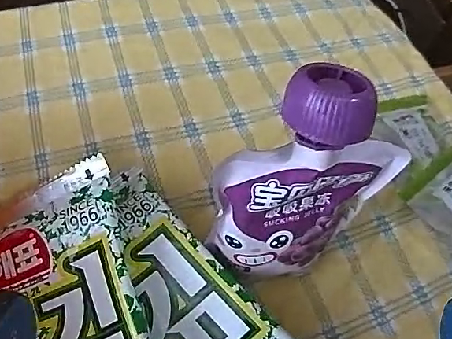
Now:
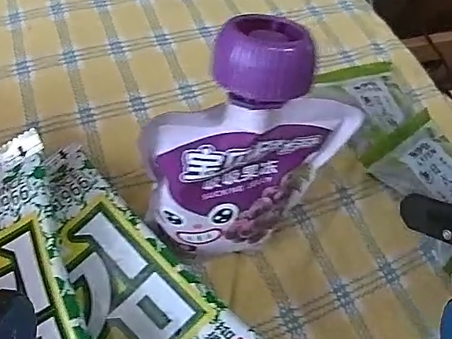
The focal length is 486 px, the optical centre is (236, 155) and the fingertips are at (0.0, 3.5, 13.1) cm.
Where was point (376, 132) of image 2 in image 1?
[415, 164]
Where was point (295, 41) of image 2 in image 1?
[360, 91]
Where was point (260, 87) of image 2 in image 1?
[327, 132]
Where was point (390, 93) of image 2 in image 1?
[427, 125]
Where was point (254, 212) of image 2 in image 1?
[307, 239]
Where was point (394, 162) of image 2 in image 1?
[430, 196]
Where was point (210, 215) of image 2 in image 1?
[268, 240]
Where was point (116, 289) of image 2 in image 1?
[176, 305]
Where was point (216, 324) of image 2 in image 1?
out of view
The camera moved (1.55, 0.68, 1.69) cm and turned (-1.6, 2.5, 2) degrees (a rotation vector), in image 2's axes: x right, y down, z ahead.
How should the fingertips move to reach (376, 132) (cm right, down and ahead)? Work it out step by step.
Same point in image 1: (415, 164)
Lens distortion: too large to triangulate
Depth ~ 26.1 cm
Right of the camera ~ 7.7 cm
Down from the camera ~ -1.3 cm
From the fingertips = (right, down, depth) - fingertips = (7.7, -1.3, 26.1) - (0.0, 3.5, 13.1) = (7.7, -4.8, 13.0) cm
Is that point where the fingertips would close? no
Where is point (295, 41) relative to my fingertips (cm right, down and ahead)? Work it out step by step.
Same point in image 1: (360, 91)
Lens distortion: small
With the camera's turn undone = (360, 91) rotated by (1.6, -2.5, -2) degrees = (336, 74)
Disparity in x = 336 - 295 = 41 px
Pixels from centre = 336 - 236 = 100 px
Depth = (focal length * move right - pixels from centre * move ahead) / disparity = (486 * 1.55 - 100 * 1.69) / 41 = (753.3 - 169) / 41 = 584.3 / 41 = 14.3 cm
Right of the camera = (x - centre x) * depth / focal length = (295 - 236) * 14.3 / 486 = 1.7 cm
Down from the camera = (y - centre y) * depth / focal length = (41 - 155) * 14.3 / 486 = -3.4 cm
From the fingertips = (right, down, depth) - fingertips = (1.7, -3.4, 14.3) - (0.0, 3.5, 13.1) = (1.7, -6.9, 1.2) cm
Is that point where the fingertips would close? no
